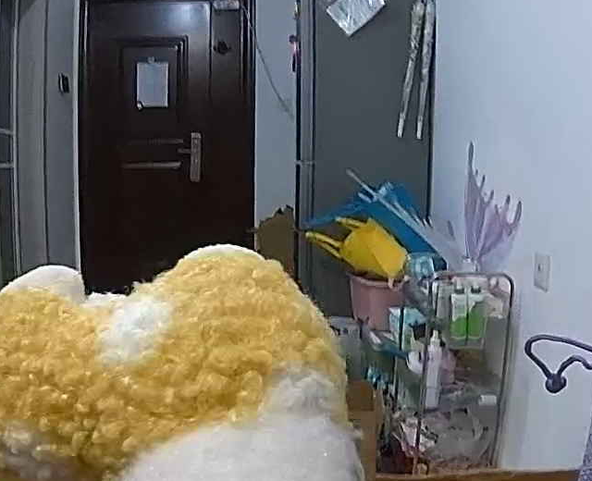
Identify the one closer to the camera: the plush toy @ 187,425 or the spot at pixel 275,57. The plush toy @ 187,425.
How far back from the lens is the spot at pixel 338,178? 289 centimetres.
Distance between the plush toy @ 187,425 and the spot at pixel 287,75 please 450 centimetres.
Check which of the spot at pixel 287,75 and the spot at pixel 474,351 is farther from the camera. The spot at pixel 287,75.
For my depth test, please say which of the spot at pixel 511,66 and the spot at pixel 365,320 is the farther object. The spot at pixel 365,320.
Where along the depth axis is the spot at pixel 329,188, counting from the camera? 289 centimetres.
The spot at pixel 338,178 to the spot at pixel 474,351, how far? 118 centimetres.
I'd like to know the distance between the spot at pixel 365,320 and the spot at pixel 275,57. 241 centimetres.
